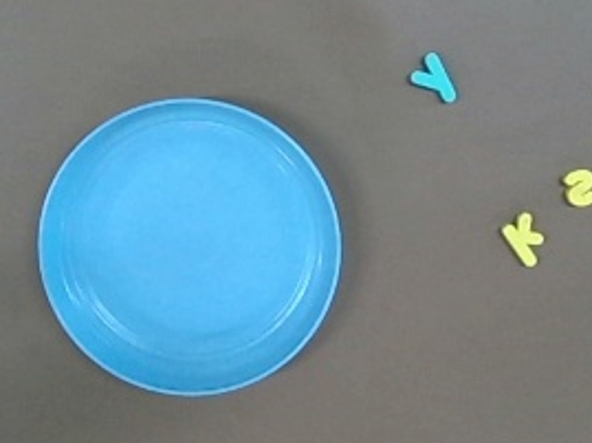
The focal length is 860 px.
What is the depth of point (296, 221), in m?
0.575
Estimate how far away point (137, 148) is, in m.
0.568
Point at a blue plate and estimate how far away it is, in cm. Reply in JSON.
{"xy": [190, 245], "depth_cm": 57.8}
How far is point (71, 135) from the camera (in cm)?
57.5
